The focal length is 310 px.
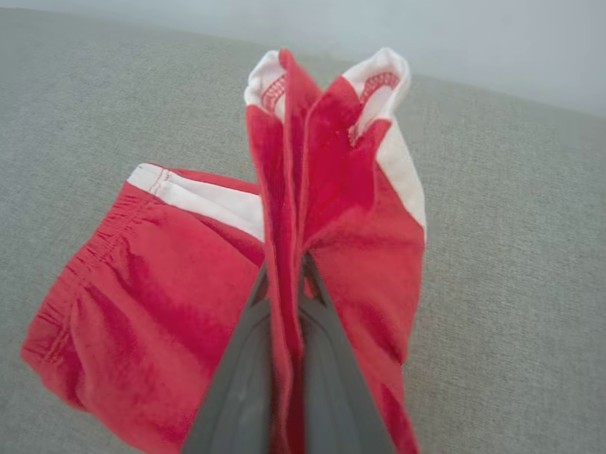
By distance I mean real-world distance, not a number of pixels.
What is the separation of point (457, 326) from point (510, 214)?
0.096m

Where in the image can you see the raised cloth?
[331,164]

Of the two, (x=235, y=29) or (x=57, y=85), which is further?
(x=235, y=29)

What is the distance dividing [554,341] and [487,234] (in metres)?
0.076

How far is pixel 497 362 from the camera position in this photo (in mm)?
172

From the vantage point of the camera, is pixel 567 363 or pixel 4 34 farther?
pixel 4 34

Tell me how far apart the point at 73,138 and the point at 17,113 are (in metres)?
0.066

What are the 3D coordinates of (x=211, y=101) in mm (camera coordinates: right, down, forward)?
(-78, -108, 274)

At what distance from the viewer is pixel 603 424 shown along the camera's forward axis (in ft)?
0.518

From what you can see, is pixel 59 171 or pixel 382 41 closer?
pixel 59 171

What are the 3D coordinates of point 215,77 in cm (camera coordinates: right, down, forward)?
(-7.9, -13.7, 29.2)

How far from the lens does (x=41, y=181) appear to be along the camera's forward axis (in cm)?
22.6

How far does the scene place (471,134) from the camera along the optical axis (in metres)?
0.265

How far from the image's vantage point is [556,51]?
1.257 ft

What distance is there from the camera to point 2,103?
26.6 centimetres

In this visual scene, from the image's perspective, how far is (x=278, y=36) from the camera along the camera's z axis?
47.4 centimetres

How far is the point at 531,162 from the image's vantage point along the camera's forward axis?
0.820 feet

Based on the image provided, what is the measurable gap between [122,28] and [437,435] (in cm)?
45.1
